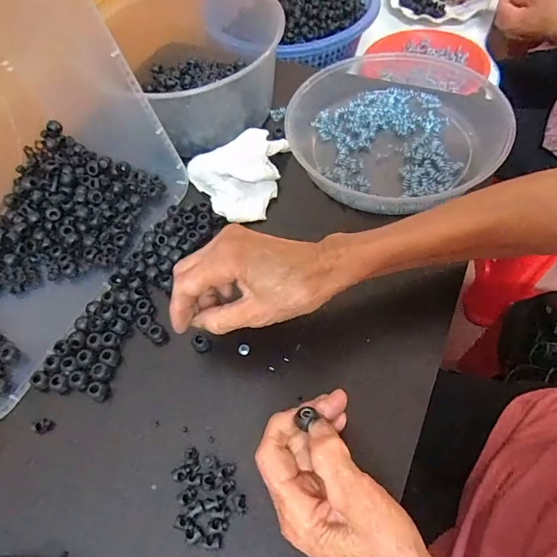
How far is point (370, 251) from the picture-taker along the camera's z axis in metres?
0.283

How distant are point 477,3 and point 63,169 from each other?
78.3 cm

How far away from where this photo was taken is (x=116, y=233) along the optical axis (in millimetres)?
405

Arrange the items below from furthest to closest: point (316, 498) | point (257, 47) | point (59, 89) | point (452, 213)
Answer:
1. point (257, 47)
2. point (59, 89)
3. point (452, 213)
4. point (316, 498)

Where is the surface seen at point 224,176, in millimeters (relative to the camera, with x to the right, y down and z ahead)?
(-57, -106, 423)

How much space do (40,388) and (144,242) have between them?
0.519 feet

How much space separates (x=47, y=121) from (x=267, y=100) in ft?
0.818

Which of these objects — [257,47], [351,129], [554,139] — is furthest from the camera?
[554,139]

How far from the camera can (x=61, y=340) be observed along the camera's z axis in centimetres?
35.5

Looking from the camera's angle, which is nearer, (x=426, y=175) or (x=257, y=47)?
(x=426, y=175)

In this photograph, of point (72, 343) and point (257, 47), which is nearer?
point (72, 343)

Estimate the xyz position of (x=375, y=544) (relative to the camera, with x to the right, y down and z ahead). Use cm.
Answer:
(5.2, 14.2, 21.7)

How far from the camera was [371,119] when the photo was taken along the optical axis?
18.67 inches

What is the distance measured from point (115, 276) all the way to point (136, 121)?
16.0 centimetres

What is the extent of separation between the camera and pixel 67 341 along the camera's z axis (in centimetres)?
35.4

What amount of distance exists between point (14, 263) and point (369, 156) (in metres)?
0.386

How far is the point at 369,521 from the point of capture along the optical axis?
216 mm

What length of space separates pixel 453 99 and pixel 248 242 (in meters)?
0.355

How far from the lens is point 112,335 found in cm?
35.5

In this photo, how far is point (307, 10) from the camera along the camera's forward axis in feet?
2.172

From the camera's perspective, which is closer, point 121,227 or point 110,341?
point 110,341

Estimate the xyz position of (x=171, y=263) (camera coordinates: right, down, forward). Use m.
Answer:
(-0.102, -0.015, 0.388)

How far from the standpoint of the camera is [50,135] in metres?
0.440
